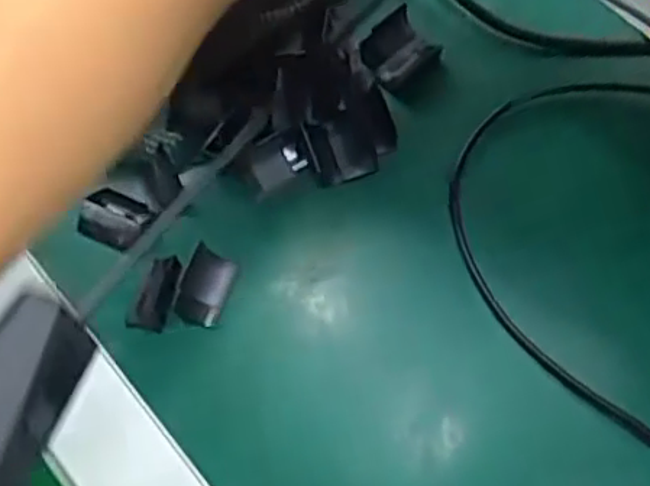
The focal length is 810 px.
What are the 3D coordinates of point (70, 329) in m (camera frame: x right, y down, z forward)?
(-0.078, 0.026, 0.258)

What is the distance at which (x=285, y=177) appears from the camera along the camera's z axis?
388mm

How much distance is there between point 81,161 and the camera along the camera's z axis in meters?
0.288

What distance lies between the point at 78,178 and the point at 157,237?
9.7 cm

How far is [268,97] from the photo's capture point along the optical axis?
389 millimetres

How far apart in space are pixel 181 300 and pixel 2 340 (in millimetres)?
122

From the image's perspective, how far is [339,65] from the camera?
15.69 inches

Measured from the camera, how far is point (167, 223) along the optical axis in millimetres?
385

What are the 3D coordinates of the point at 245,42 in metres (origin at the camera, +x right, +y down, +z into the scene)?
(-0.037, -0.096, 0.391)

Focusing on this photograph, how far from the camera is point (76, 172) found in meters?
0.289

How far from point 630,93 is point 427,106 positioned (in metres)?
0.098

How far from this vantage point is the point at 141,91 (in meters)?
0.288

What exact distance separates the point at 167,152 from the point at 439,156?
13.0 cm

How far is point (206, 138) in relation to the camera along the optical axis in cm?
38.8

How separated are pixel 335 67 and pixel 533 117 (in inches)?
3.95

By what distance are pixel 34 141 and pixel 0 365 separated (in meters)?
0.075

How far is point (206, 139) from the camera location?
1.273 ft

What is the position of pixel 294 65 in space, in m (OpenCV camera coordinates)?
(-0.014, -0.086, 0.396)
